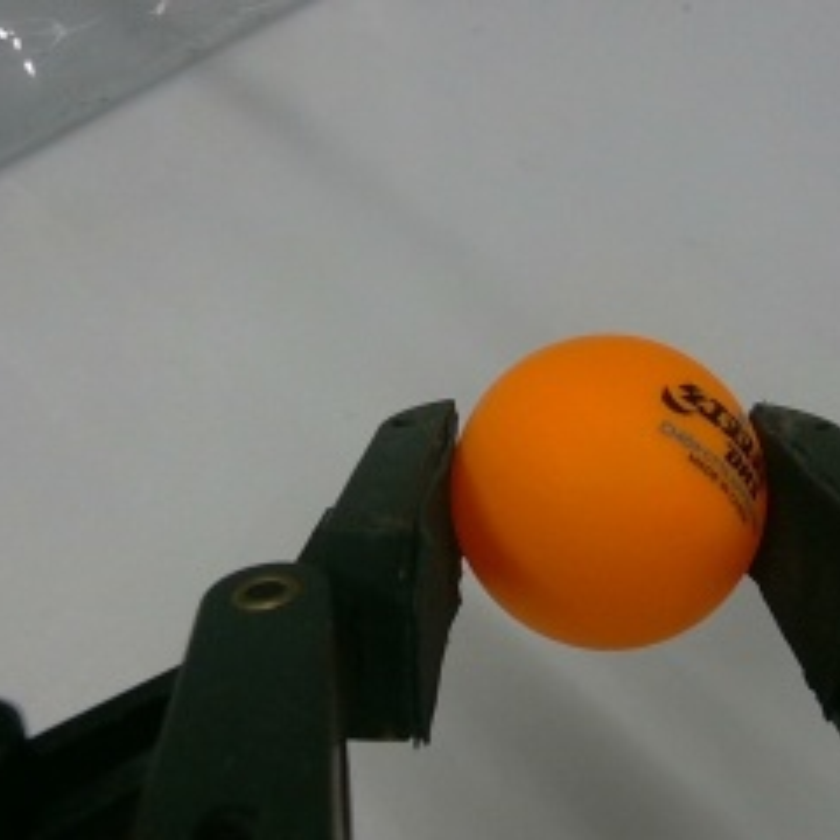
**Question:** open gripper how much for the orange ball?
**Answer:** Approximately 3.5 cm.

